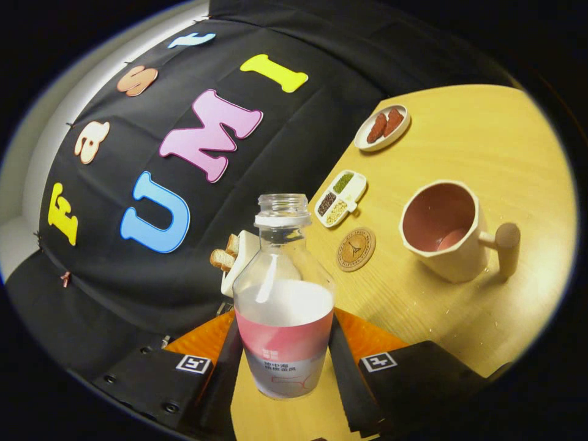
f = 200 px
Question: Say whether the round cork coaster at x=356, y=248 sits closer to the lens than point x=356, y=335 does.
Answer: nope

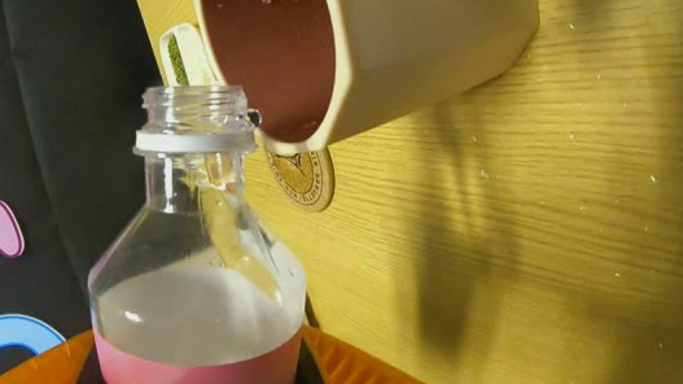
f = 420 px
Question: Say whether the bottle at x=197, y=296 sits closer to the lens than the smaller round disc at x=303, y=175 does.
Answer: yep

